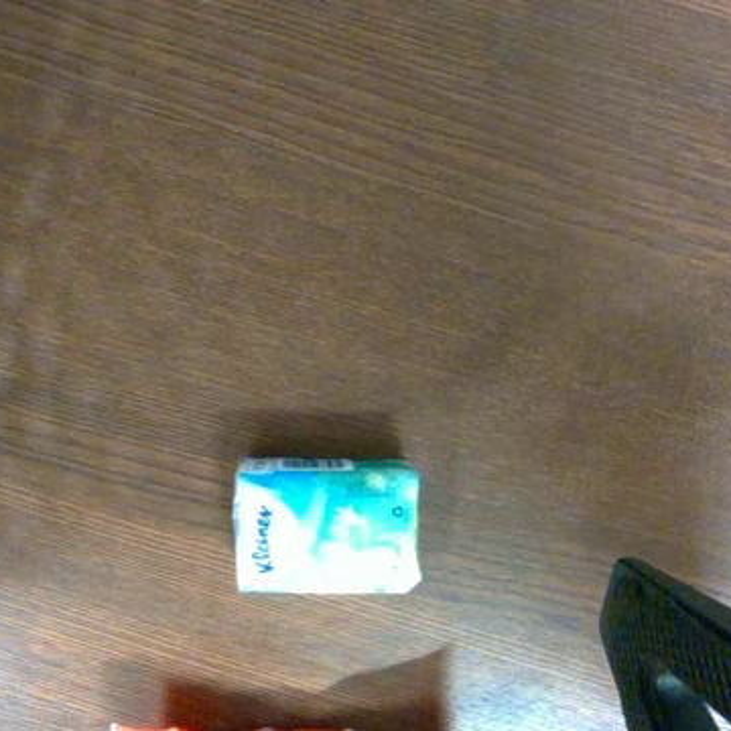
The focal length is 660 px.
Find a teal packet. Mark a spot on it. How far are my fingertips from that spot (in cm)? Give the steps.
Where the fingertips would meet: at (280, 599), depth ≈ 9.5 cm
Teal packet: at (327, 510), depth ≈ 26.5 cm
Ahead = object depth - fingertip depth = 26.5 - 9.5 = 17.0 cm
Right of the fingertips ≈ 1.7 cm
Down from the fingertips ≈ 2.4 cm
Distance = √(ahead² + right² + down²) = √(17.0² + 1.7² + 2.4²) = 17.3 cm
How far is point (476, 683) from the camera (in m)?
0.297
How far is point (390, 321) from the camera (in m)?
0.287
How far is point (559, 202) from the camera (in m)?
0.280
